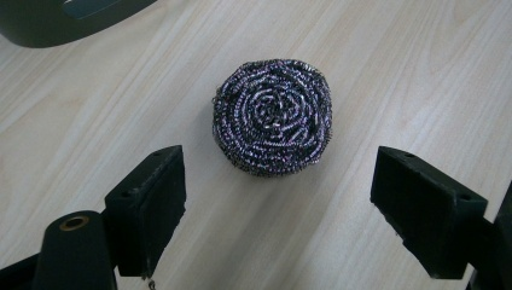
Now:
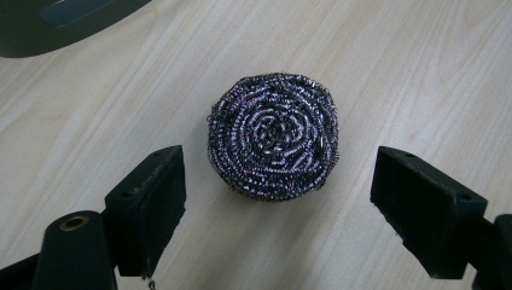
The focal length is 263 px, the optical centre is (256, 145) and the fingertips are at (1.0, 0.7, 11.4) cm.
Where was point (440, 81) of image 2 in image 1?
[430, 72]
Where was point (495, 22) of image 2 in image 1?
[482, 18]
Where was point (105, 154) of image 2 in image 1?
[117, 136]
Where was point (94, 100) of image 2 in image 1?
[108, 87]
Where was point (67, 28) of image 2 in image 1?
[86, 20]
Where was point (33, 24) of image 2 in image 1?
[56, 16]
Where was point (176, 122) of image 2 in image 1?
[183, 107]
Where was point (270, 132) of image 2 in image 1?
[269, 110]
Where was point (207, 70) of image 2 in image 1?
[212, 60]
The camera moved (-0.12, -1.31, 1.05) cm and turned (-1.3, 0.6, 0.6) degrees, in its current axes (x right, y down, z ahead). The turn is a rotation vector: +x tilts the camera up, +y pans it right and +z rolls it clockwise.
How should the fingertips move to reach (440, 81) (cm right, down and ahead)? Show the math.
Same point in image 1: (430, 72)
Lens distortion: small
With the camera's turn undone = (430, 72) rotated by (1.3, -0.6, -0.6) degrees = (426, 64)
Disparity in y = 64 − 81 = -17 px
Pixels from centre = 64 − 145 = -81 px
Depth = (focal length × move down − pixels from centre × move ahead) / disparity = (263 × (-1.31) − (-81) × 1.05) / (-17) = (-344.53 − (-85.05)) / (-17) = -259.48 / (-17) = 15.3 cm
Right of the camera = (x − centre x) × depth / focal length = (440 − 256) × 15.3 / 263 = 10.7 cm
Down from the camera = (y − centre y) × depth / focal length = (81 − 145) × 15.3 / 263 = -3.7 cm
From the fingertips = (right, down, depth) − fingertips = (10.7, -3.7, 15.3) − (1.0, 0.7, 11.4) = (9.7, -4.4, 3.9) cm
Would closing now pinch that exact spot? no
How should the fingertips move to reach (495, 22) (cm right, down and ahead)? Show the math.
Same point in image 1: (482, 18)
Lens distortion: small
With the camera's turn undone = (482, 18) rotated by (1.3, -0.6, -0.6) degrees = (478, 9)
Disparity in x = 478 − 495 = -17 px
Pixels from centre = 478 − 256 = 222 px
Depth = (focal length × move right − pixels from centre × move ahead) / disparity = (263 × (-0.12) − 222 × 1.05) / (-17) = (-31.56 − 233.1) / (-17) = -264.66 / (-17) = 15.6 cm
Right of the camera = (x − centre x) × depth / focal length = (495 − 256) × 15.6 / 263 = 14.2 cm
Down from the camera = (y − centre y) × depth / focal length = (22 − 145) × 15.6 / 263 = -7.3 cm
From the fingertips = (right, down, depth) − fingertips = (14.2, -7.3, 15.6) − (1.0, 0.7, 11.4) = (13.2, -8.0, 4.2) cm
Would closing now pinch that exact spot? no
